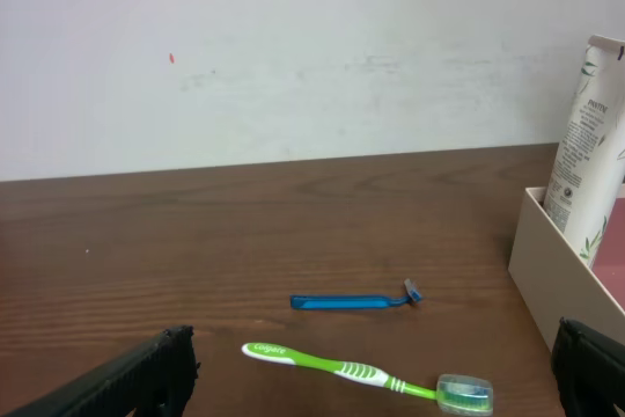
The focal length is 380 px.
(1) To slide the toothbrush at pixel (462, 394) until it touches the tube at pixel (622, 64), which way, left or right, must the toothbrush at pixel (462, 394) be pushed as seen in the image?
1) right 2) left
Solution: 1
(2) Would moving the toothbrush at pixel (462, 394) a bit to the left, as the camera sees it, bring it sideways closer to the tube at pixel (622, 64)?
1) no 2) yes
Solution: 1
